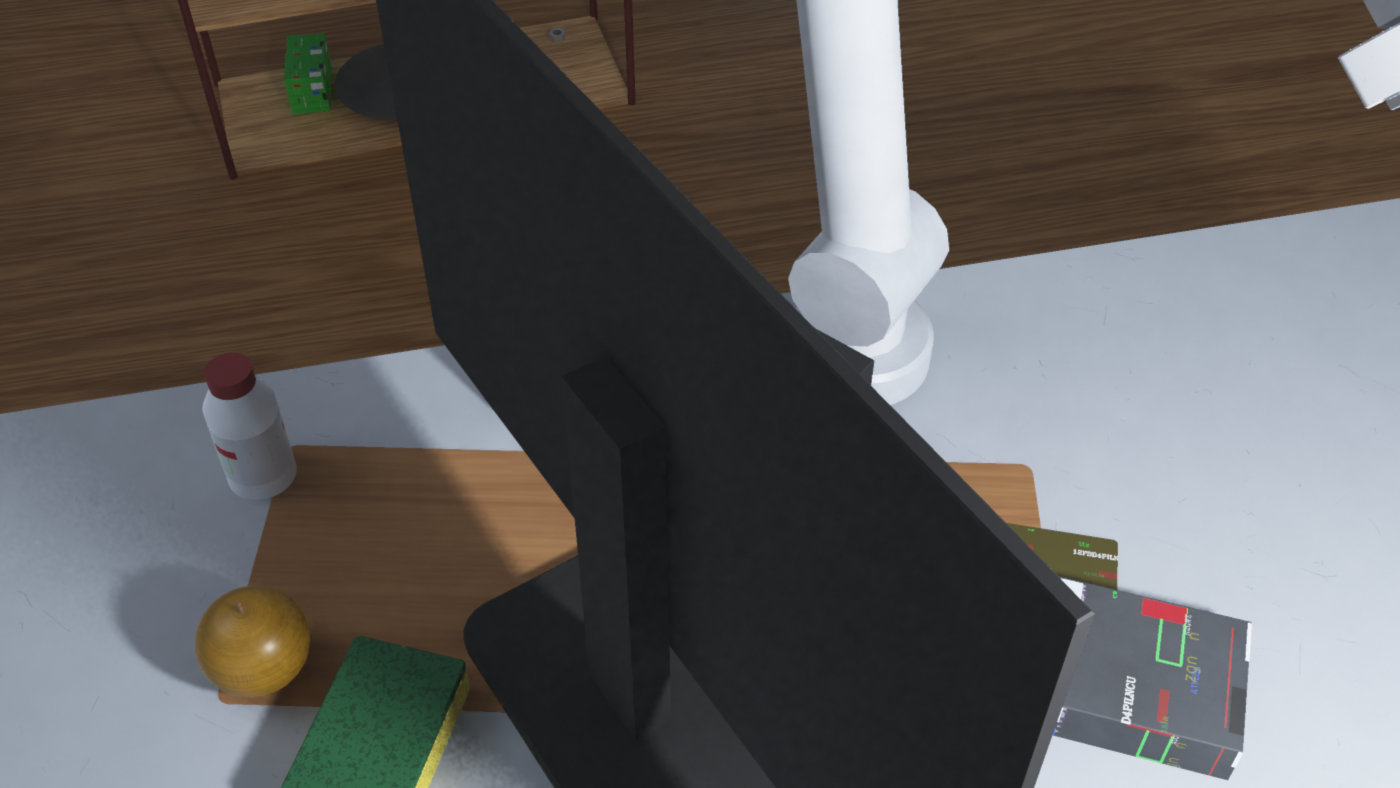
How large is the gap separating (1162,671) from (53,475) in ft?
2.451

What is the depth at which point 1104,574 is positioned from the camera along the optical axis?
1.000m

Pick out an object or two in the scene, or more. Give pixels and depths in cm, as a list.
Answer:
- monitor [702, 473]: 70.4 cm

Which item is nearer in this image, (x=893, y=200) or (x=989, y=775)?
(x=989, y=775)

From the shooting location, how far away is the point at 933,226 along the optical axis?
3.439 ft

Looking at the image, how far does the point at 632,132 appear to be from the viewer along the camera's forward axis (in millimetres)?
2573

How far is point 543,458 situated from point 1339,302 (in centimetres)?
64.8

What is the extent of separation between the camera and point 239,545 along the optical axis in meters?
1.015

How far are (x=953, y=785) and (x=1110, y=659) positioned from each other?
34.3 cm

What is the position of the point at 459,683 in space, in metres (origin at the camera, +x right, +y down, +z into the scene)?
(-0.145, 0.174, 0.915)

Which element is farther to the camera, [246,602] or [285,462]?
[285,462]

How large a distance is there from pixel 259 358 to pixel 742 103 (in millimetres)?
939

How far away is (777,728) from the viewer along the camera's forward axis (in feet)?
2.498

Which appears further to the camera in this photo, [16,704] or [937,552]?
[16,704]

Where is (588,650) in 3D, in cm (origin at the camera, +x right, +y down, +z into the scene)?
(-6.7, 15.4, 91.6)

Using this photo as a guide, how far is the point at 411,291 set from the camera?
7.589 feet

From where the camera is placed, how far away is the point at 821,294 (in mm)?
1041

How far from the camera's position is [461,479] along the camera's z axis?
1053 mm
